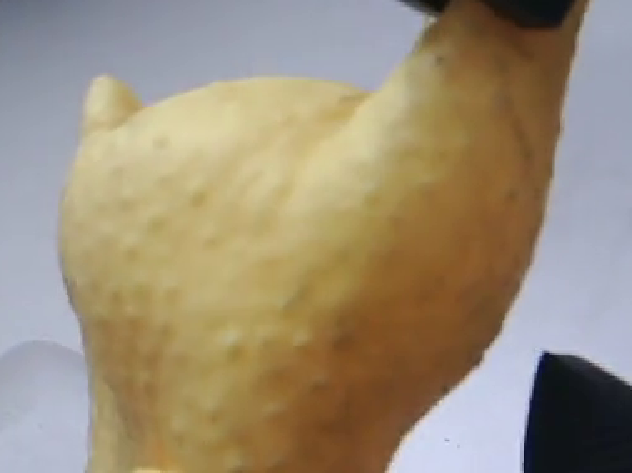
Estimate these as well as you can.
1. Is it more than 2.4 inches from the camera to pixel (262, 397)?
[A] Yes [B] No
A
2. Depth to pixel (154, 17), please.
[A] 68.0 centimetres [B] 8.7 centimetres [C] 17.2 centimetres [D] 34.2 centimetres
A
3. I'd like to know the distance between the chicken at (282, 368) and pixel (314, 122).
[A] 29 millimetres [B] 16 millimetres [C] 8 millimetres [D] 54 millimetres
A
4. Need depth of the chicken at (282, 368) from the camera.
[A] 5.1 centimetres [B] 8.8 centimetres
B
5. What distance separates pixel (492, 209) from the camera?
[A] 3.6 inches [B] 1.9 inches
A
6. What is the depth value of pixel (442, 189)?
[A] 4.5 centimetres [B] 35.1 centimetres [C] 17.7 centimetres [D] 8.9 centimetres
D
